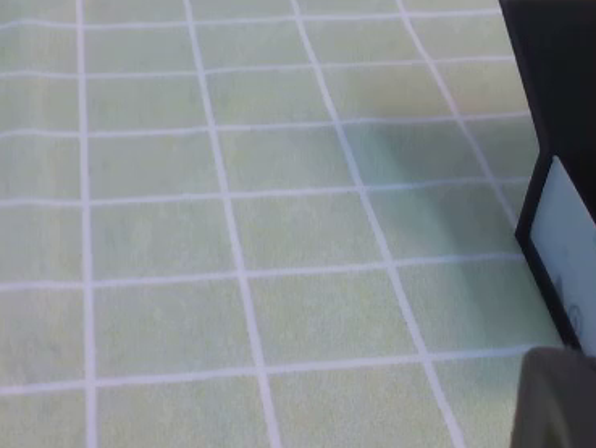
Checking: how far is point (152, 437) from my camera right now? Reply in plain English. That's 27.4 cm.
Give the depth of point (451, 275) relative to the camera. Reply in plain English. Depth: 33.5 cm.
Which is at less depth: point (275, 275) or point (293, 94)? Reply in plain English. I'd say point (275, 275).
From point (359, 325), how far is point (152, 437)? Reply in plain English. It's about 7.8 cm.
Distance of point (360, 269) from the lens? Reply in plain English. The camera is 33.3 cm from point (360, 269).
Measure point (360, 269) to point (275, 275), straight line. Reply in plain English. Roughly 2.9 cm.
